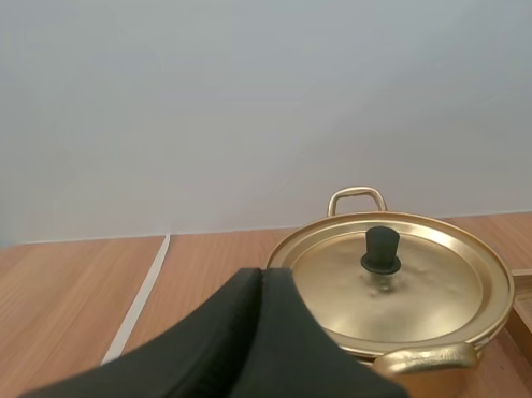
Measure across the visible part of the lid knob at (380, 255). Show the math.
Actual span ≈ 3.2 cm
Opposite edges: (380, 226), (380, 274)
Span in pixels = 274 − 226 = 48 px
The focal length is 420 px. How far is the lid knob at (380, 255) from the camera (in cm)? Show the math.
Depth = focal length × actual span / span in pixels = 420 × 3.2 / 48 = 28.0 cm
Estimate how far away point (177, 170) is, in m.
0.476
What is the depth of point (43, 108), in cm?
44.1
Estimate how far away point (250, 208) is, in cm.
49.9
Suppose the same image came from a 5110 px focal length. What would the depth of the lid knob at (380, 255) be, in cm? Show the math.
Depth = focal length × actual span / span in pixels = 5110 × 3.2 / 48 = 340.7 cm
